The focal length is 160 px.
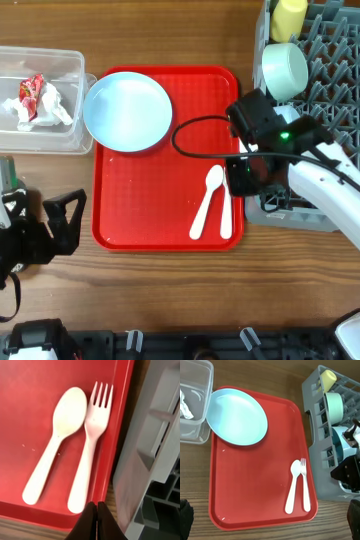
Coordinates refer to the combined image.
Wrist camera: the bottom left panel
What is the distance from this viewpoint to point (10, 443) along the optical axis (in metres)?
0.201

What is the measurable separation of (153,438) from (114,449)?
60 mm

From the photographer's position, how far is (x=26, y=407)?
0.605 ft

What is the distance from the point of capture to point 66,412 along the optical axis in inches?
6.70

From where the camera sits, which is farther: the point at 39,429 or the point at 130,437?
the point at 39,429

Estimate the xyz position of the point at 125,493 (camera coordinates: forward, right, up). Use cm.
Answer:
(13.1, 2.9, -3.5)

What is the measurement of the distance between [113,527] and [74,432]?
0.438 ft

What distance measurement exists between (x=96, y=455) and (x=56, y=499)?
0.271 ft

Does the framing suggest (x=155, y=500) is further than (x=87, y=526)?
Yes

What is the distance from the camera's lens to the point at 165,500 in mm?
173

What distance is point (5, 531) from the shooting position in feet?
0.819

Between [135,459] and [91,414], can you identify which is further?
[91,414]

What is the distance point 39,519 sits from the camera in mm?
217

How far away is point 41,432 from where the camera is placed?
191mm

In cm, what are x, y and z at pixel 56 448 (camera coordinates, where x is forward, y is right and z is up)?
(18.4, -3.8, 0.2)

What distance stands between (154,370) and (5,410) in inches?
6.40

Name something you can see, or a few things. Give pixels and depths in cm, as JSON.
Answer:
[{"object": "white fork", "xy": [87, 455], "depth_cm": 18.1}]

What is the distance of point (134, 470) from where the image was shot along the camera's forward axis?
0.398 ft
